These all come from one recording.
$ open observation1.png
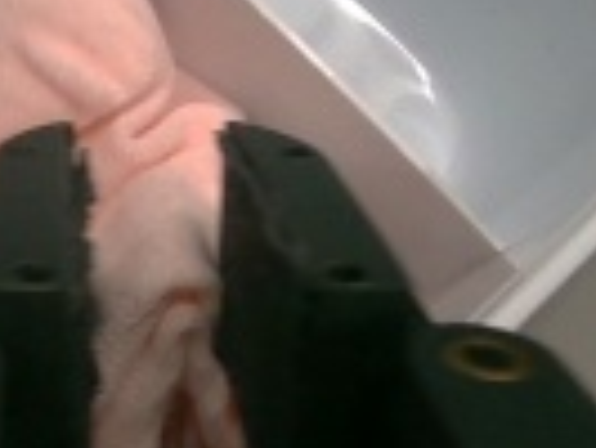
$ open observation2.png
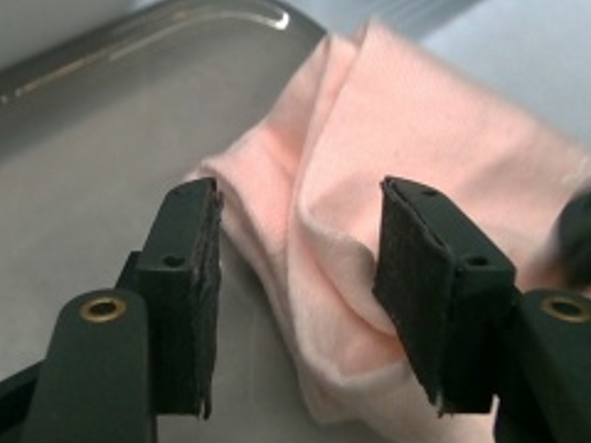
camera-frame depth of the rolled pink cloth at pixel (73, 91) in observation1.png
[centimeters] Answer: 13.0
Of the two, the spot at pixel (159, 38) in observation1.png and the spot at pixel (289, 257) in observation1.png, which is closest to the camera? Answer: spot at pixel (289, 257) in observation1.png
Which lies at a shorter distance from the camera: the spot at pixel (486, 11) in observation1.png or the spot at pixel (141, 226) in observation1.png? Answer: spot at pixel (141, 226) in observation1.png
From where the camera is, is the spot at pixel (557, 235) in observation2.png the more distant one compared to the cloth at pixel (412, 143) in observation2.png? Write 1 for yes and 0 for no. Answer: 0
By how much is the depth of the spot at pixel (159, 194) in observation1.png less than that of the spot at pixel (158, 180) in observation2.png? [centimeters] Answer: 3.0
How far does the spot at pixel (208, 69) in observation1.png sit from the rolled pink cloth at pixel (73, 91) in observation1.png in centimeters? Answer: 3.1
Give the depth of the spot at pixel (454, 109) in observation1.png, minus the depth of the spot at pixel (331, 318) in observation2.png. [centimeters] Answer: 10.2
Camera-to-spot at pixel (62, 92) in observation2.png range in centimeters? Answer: 14.2
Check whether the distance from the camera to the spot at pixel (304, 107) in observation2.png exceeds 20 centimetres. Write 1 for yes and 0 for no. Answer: 0
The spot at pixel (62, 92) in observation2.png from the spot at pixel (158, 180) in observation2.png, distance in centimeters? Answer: 3.9
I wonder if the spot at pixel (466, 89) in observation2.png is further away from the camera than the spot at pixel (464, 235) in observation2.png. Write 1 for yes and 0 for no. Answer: 1
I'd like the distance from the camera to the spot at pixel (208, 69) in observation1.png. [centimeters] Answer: 15.6
